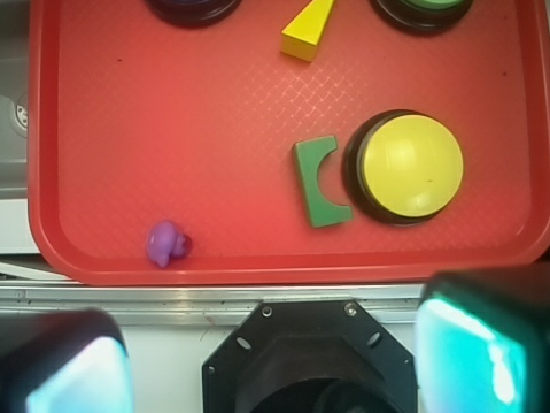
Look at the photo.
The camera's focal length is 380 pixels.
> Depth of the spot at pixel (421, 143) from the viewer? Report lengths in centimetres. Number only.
26.1
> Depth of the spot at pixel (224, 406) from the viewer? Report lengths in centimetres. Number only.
25.6
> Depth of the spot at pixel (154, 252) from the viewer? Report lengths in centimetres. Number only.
26.9
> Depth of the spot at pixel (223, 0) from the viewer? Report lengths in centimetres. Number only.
27.9
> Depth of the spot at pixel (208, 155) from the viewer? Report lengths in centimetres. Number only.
29.1
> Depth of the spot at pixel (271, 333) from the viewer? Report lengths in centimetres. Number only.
26.5
